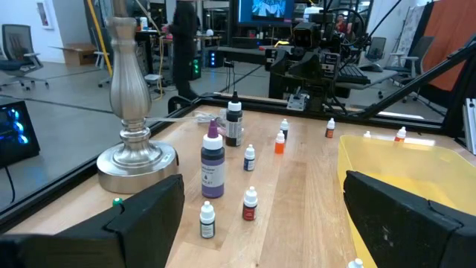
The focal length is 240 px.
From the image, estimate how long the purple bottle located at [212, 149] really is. That's around 11.5 cm.
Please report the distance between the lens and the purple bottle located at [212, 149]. Maybe 32.9 cm.
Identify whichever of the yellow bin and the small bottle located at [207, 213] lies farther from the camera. The yellow bin lies farther out.
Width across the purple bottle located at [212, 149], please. That'd be about 3.1 cm.
